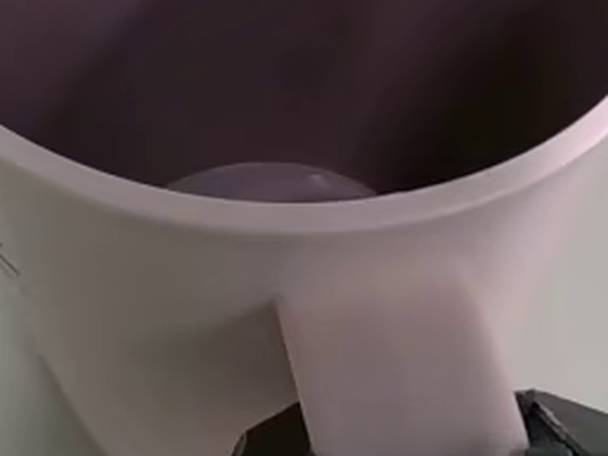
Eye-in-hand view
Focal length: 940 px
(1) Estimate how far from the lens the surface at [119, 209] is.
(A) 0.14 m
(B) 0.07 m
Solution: (B) 0.07 m
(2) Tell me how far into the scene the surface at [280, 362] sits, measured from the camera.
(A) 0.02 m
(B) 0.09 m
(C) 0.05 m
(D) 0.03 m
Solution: (B) 0.09 m
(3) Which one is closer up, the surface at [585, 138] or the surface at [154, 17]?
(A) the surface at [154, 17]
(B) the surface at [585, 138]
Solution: (B) the surface at [585, 138]
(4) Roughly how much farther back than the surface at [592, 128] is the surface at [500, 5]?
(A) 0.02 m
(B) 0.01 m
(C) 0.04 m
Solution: (C) 0.04 m
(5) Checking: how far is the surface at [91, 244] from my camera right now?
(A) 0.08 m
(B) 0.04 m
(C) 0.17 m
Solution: (A) 0.08 m
